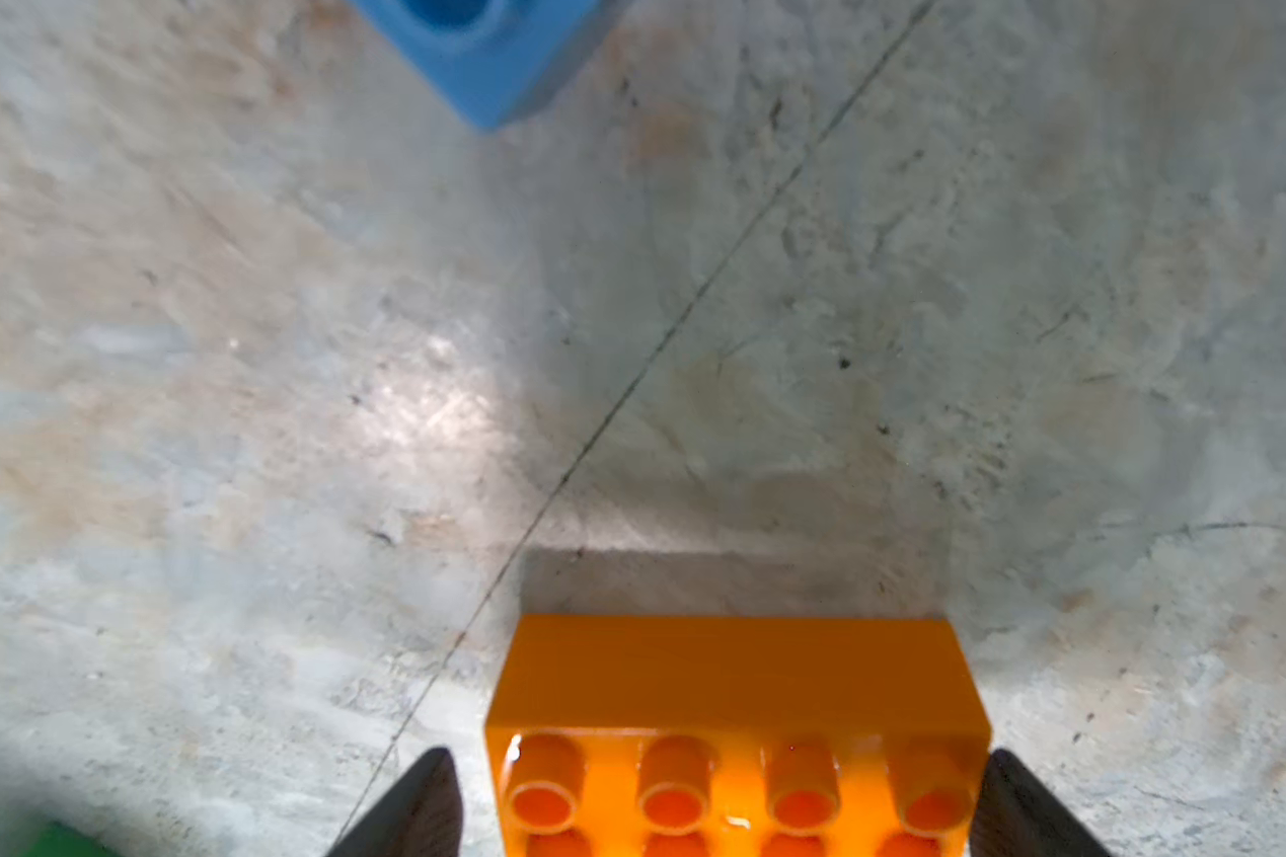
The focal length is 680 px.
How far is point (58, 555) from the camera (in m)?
0.097
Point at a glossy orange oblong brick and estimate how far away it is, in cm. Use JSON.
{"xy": [721, 720], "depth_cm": 8.5}
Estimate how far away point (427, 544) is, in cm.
9.6
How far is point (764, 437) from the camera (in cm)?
8.9
